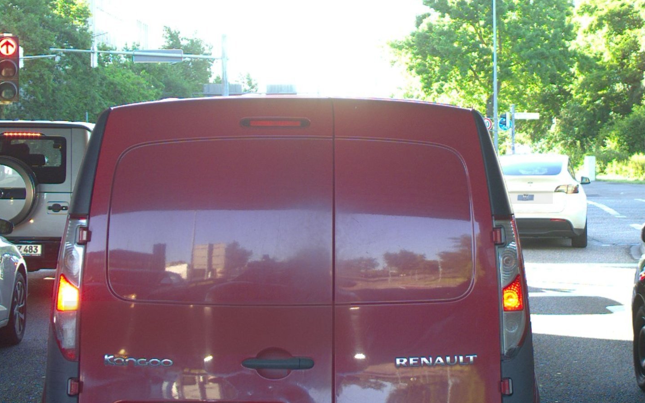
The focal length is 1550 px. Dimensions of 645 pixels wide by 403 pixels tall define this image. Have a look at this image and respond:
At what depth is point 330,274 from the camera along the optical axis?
5064mm

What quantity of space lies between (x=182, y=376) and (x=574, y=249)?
2141 centimetres

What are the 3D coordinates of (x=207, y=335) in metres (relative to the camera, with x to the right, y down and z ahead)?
(-0.38, 0.44, 5.10)

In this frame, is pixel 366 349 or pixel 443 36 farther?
pixel 443 36

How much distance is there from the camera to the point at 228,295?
5.11 metres

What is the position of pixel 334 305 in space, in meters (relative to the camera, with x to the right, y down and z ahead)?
(0.04, 0.34, 5.06)

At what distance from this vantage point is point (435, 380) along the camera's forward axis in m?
5.01

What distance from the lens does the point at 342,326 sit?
16.6ft

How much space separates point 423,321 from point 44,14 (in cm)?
7564

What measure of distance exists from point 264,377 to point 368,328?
0.38 m

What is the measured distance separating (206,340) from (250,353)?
172mm

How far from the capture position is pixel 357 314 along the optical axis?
5069 mm

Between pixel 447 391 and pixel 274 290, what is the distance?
0.66 metres

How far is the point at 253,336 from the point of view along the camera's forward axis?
509 centimetres

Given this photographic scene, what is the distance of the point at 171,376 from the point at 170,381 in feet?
0.06

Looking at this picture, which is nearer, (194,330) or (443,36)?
(194,330)

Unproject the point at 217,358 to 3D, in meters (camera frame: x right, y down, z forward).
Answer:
(-0.35, 0.51, 5.12)

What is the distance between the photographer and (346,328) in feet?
16.6

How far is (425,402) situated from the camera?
5073 mm

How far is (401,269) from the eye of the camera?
5099 millimetres

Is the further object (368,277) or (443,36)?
(443,36)
